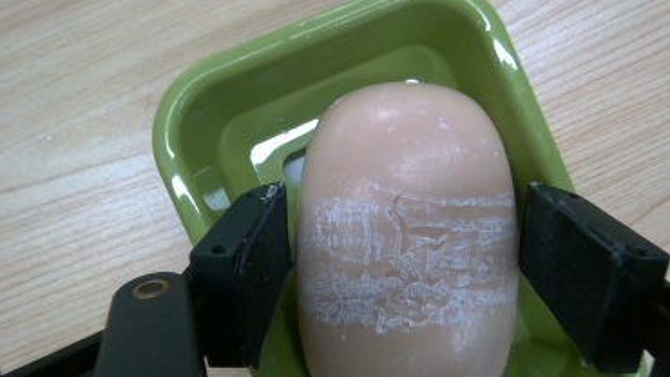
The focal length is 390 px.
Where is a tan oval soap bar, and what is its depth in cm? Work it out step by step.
Position in the image: (406, 263)
Opposite edges: (297, 252), (515, 252)
Apparent size = 515 − 297 = 218 px
Real size ≈ 4.6 cm
Distance = focal length × real size / apparent size = 390 × 4.6 / 218 = 8.2 cm
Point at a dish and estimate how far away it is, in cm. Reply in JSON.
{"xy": [422, 35], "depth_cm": 10.6}
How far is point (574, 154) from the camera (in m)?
0.14
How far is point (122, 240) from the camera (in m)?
0.13
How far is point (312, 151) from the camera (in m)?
0.08
